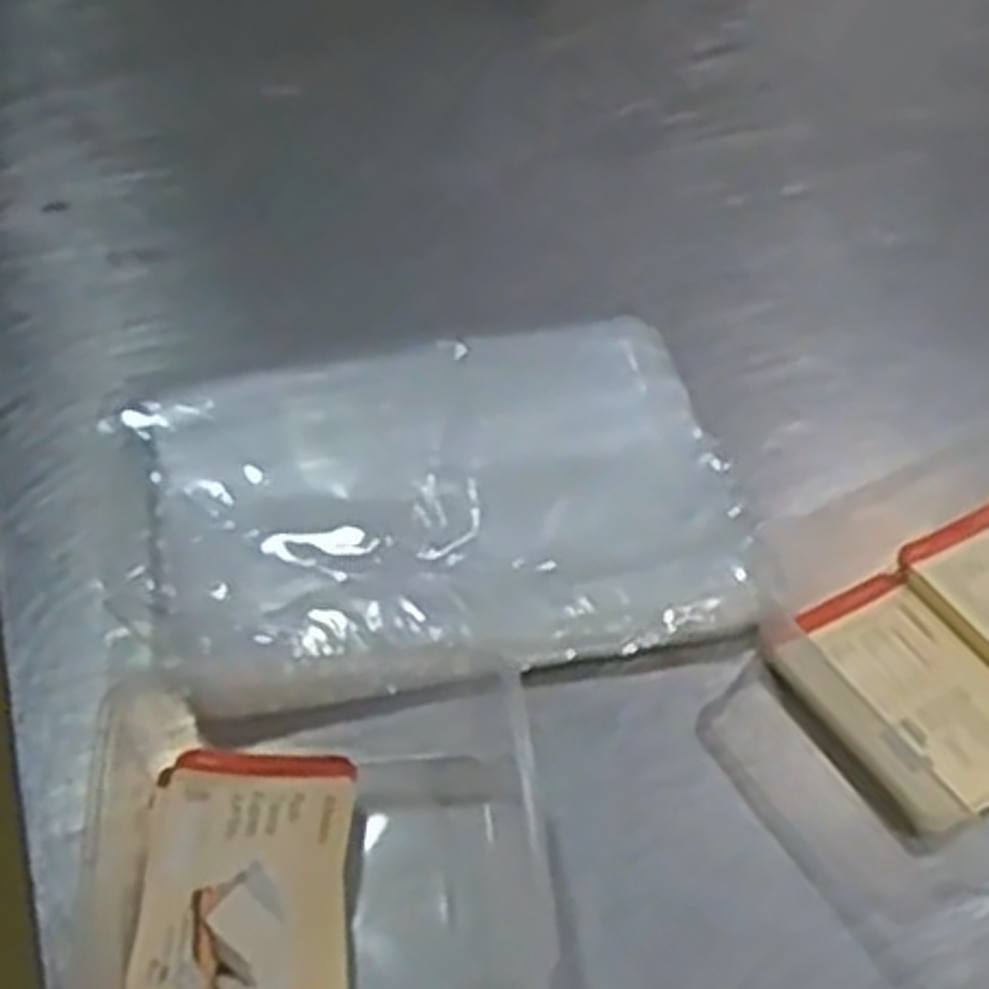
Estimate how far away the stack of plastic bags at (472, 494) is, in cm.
82.9
